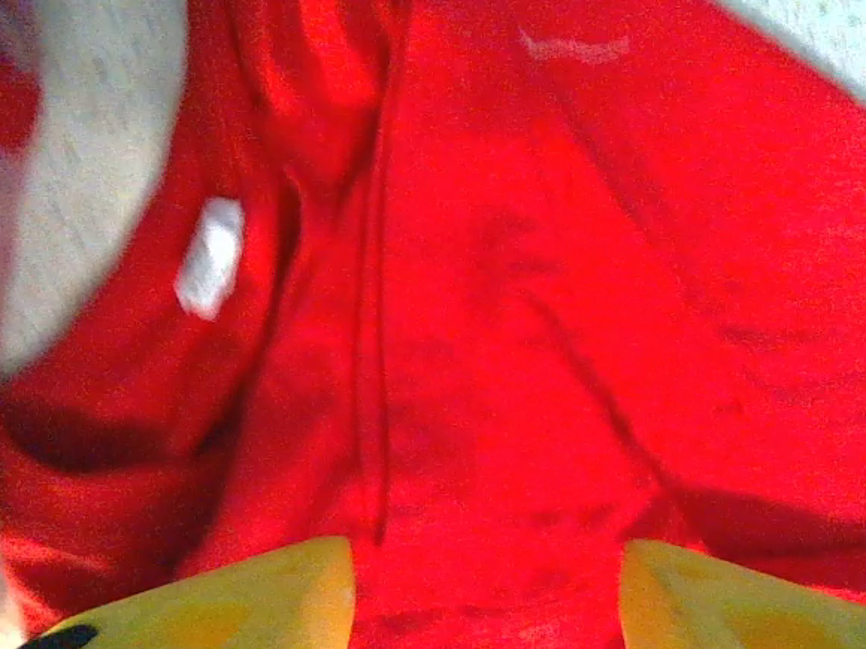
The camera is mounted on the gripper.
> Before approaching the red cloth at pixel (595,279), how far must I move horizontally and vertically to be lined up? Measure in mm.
Right: 37 mm and up: 6 mm
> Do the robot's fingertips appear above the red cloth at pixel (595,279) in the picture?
No
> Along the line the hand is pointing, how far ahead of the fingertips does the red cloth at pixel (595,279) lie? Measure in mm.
About 123 mm
